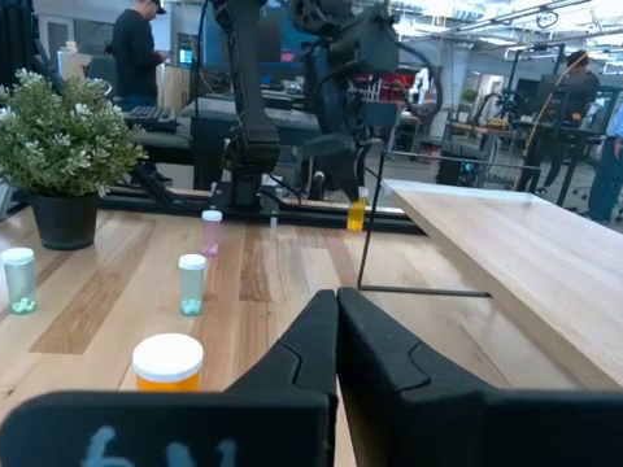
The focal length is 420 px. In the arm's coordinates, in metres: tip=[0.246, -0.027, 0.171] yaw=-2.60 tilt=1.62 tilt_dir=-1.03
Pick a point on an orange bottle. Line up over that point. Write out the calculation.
Orange bottle: at (168, 363)
Going straight down, the gripper lands: below the image
Error right in the image ≈ -0.079 m
Error up in the image ≈ 0.130 m
Image right, in the arm's axes = (cos(yaw), sin(yaw)) = (cos(-2.60), sin(-2.60)) = (-0.857, -0.516)
Image up, in the arm's axes = (-sin(yaw), cos(yaw)) = (0.516, -0.857)
Move = error right × image right + error up × image up = -0.079 × (-0.857, -0.516) + 0.130 × (0.516, -0.857) = (0.135, -0.071) m
Goal = tip + move = (0.246, -0.027) + (0.135, -0.071) = (0.381, -0.098) m
Distance to move = √(0.135² + (-0.071)²) = 0.153 m
Already lined up (within 0.02 m)? 0.153 ≥ 0.02, so no
